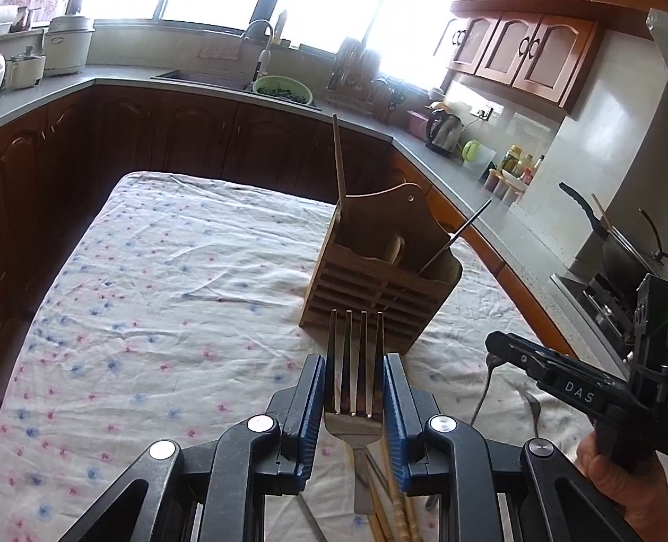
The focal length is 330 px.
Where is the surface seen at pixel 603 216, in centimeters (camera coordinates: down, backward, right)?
(-17.2, -72.7, 80.5)

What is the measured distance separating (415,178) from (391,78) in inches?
35.15

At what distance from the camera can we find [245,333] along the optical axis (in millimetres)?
343

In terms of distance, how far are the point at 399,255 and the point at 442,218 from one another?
779 millimetres

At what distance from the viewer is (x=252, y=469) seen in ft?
0.21

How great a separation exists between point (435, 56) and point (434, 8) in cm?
42.1

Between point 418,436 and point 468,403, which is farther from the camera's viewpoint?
point 468,403

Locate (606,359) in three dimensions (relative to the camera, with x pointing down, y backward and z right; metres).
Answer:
(0.175, -0.470, 0.544)

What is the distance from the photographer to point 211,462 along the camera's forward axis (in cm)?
6.6

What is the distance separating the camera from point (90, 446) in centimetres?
18.2

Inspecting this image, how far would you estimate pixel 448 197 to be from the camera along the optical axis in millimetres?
998

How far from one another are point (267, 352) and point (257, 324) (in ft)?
0.13

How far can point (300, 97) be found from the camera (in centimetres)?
149.1

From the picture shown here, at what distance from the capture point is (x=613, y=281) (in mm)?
617

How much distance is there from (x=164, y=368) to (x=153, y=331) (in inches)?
1.86

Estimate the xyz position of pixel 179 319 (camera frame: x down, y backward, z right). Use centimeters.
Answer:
(5.2, -32.4, -16.7)

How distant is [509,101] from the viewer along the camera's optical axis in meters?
1.41

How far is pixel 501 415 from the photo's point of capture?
14.25 inches

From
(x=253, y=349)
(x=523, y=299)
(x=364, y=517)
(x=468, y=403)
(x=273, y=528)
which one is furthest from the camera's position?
(x=523, y=299)

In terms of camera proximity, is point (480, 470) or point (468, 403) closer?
point (480, 470)

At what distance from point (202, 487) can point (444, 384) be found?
371 mm

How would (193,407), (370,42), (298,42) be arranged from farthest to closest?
(370,42)
(298,42)
(193,407)

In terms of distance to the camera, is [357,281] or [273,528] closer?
[273,528]
